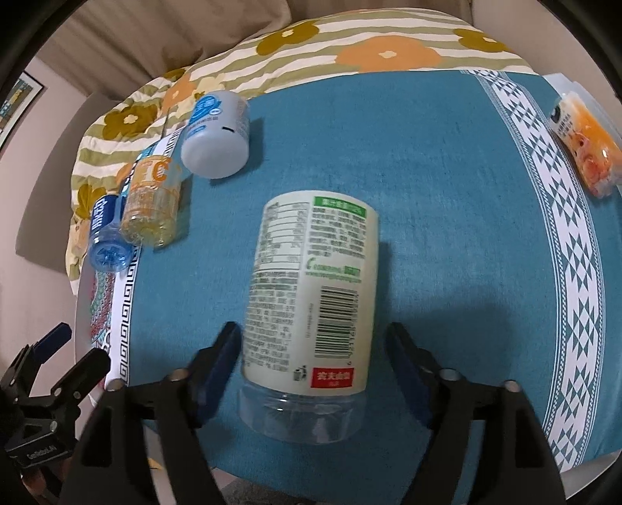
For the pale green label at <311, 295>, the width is 2.1 inches.
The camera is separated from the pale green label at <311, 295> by 3.4 inches.
